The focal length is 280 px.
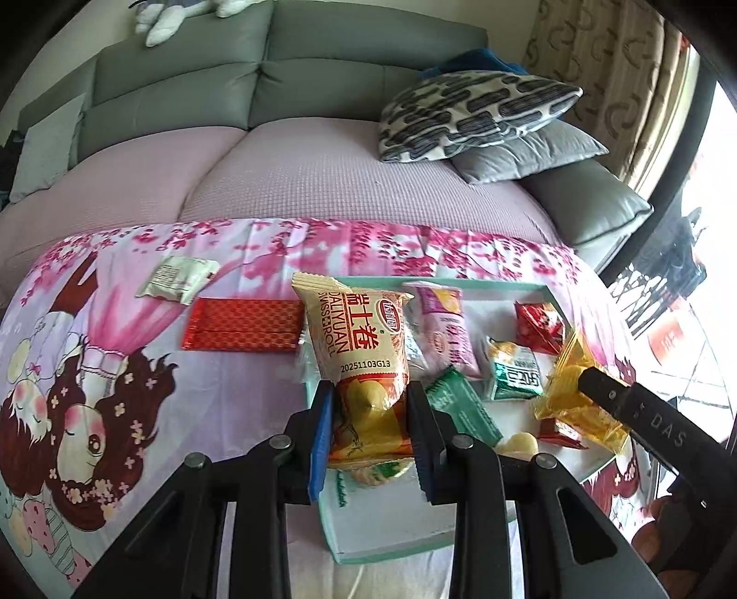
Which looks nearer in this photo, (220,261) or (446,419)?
(446,419)

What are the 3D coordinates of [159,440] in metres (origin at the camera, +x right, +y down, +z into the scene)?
(-0.166, 0.099, 0.165)

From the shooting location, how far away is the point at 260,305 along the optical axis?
0.250 metres

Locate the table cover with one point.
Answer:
(115, 369)

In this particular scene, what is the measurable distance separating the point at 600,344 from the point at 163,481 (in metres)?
0.519

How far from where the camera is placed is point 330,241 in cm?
32.6

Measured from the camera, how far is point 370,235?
0.347 metres

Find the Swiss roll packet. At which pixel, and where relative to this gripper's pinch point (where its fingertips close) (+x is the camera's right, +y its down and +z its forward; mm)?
(356, 350), offset (-4, -21, -15)

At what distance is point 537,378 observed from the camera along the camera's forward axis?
0.223 meters

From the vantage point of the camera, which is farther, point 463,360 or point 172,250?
point 172,250

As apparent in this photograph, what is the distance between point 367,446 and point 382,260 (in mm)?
249

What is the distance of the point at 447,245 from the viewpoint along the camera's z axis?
1.187 ft

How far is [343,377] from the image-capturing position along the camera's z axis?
112mm

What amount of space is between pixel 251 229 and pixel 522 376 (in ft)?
1.131

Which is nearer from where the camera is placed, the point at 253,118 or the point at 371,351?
the point at 371,351

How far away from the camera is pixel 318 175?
413 millimetres

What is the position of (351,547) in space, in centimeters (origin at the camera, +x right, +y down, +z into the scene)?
(-1.1, 15.9, 14.8)

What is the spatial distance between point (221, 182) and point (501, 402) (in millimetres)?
511

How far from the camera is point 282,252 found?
1.004ft
